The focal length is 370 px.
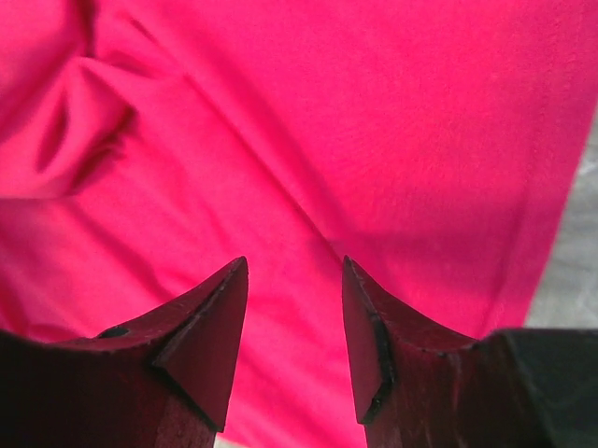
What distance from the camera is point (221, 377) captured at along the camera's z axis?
108mm

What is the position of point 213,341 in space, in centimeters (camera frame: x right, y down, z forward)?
(-2.5, 3.2, 9.8)

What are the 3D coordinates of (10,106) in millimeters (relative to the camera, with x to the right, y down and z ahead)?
(-154, -60, 189)

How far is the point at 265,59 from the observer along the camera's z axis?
160 mm

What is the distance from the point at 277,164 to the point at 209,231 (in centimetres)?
5.5

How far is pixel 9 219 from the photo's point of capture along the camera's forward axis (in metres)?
0.245

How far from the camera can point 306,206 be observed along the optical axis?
0.584 feet

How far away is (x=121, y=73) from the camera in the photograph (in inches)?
6.96

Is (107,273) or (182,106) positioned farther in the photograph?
(107,273)

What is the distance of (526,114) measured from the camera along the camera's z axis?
0.141 metres

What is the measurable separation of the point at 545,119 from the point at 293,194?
0.108 m

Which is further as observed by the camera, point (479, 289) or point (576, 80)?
point (479, 289)

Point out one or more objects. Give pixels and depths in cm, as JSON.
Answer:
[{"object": "magenta cloth", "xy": [355, 121], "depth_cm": 16.1}]

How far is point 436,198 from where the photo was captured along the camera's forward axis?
0.527 ft

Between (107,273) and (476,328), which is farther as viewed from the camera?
(107,273)

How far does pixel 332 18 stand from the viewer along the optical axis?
148 mm

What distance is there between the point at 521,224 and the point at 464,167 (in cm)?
3.4

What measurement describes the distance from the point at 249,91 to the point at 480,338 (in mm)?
158
